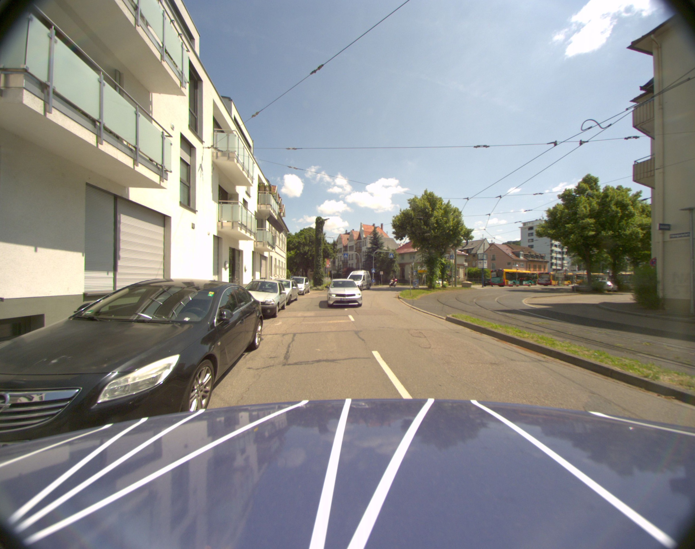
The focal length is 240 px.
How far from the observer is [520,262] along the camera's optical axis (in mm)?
73830

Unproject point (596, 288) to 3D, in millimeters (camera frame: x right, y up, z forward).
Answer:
(29044, -1367, 28573)

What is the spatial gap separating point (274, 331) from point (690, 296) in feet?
57.2

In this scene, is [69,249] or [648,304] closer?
[69,249]

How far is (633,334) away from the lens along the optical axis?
7.36 m

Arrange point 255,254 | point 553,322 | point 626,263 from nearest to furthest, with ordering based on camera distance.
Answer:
point 553,322
point 255,254
point 626,263

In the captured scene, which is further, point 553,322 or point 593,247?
point 593,247

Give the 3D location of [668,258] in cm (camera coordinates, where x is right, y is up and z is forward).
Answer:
(1493, 86, 1142)

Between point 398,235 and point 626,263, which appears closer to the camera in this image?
point 398,235

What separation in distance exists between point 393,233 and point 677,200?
21500 mm

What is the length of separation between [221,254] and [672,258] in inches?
840

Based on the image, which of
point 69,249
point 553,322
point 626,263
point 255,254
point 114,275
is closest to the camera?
point 69,249

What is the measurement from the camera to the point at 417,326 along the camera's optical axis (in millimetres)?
8511

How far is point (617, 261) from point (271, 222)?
153 ft

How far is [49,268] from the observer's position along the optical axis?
4.51 meters

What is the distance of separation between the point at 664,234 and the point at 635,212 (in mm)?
25314

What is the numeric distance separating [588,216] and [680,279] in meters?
21.2

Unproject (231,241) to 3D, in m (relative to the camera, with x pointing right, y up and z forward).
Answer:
(-6.48, 1.97, 13.51)

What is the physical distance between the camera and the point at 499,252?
246ft

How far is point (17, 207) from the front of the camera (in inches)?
158

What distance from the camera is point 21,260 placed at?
13.4ft

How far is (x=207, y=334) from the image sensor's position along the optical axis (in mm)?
3145

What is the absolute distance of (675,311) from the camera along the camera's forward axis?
11.2 m
